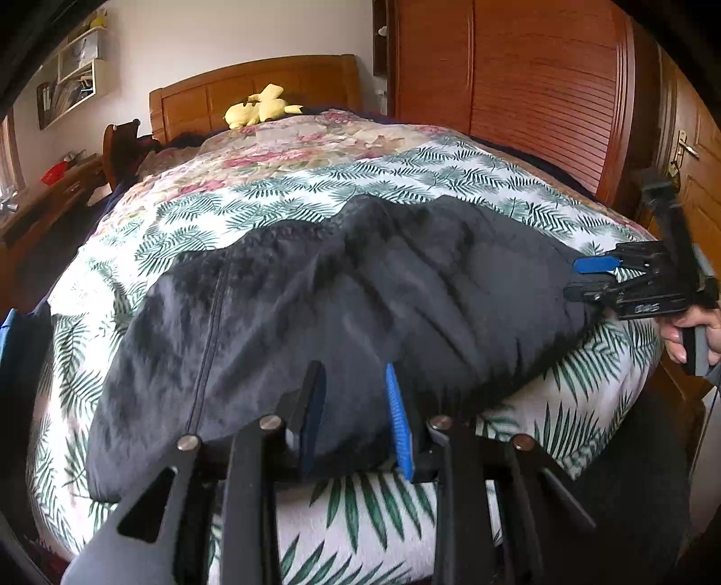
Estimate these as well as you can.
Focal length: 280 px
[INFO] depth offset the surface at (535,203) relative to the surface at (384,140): -42.1 cm
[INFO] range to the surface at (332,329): 18.9 cm
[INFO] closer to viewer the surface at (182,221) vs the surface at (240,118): the surface at (182,221)
